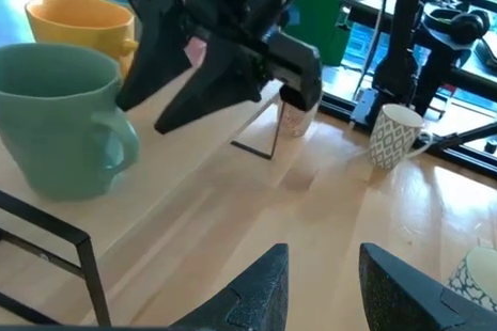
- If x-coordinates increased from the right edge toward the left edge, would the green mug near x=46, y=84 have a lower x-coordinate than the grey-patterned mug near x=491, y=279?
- No.
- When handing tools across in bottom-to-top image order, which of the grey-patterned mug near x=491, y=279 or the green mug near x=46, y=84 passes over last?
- The green mug.
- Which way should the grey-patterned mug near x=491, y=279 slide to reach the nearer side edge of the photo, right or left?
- Right.
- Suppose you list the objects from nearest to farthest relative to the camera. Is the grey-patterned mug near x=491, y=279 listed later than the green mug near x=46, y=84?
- Yes.
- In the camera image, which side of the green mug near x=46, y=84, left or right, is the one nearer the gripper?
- Right.
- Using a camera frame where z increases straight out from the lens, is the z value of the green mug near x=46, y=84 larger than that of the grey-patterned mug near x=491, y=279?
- No.
